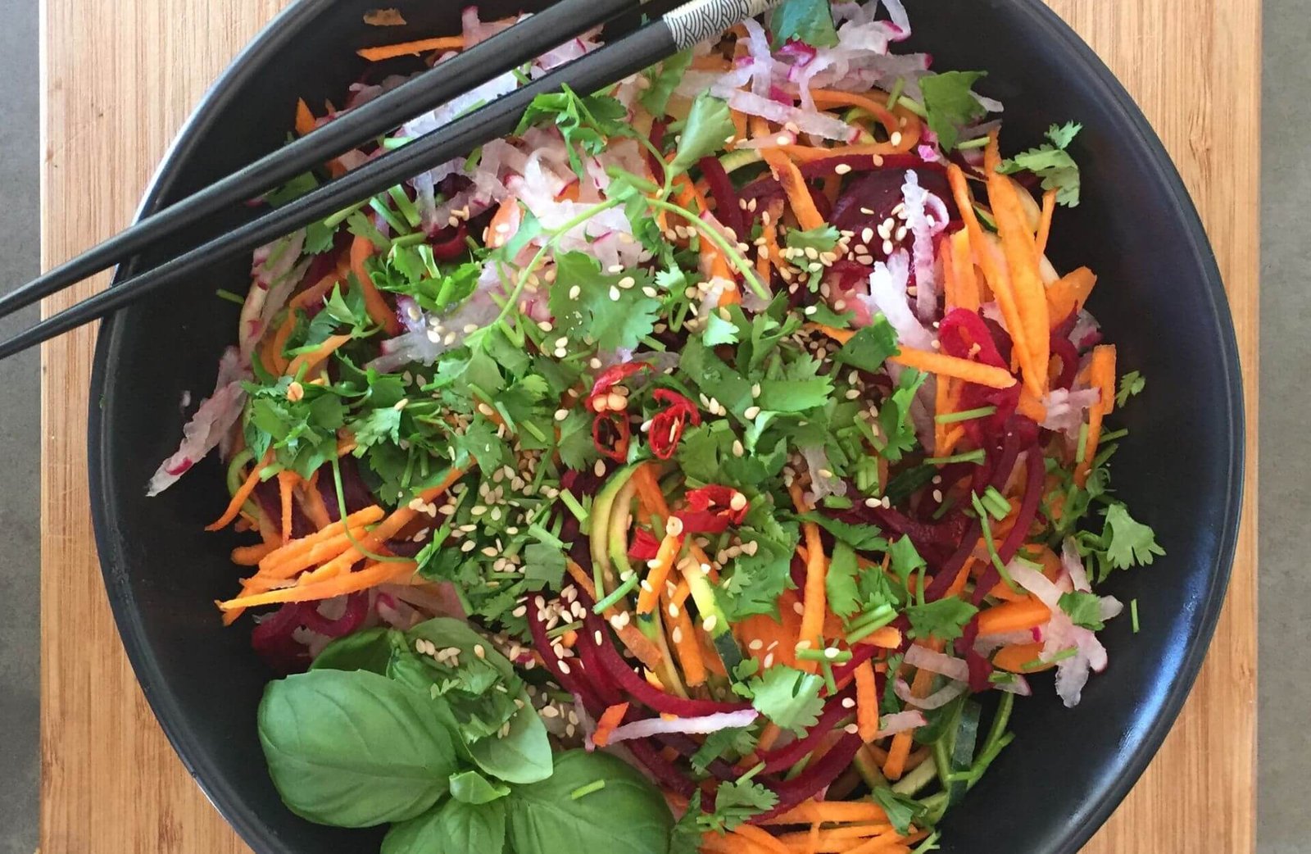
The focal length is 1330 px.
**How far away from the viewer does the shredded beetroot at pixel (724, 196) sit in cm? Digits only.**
30.0

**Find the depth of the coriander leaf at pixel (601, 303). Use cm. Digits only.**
28.5

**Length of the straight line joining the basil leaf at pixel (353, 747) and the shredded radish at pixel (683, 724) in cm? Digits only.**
7.2

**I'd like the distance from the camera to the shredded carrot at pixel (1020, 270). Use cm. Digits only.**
30.0

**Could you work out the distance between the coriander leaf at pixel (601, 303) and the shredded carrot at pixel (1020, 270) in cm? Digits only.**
9.6

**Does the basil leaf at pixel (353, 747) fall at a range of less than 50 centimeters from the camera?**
Yes

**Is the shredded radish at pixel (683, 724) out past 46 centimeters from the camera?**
No

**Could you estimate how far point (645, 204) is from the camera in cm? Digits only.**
28.8

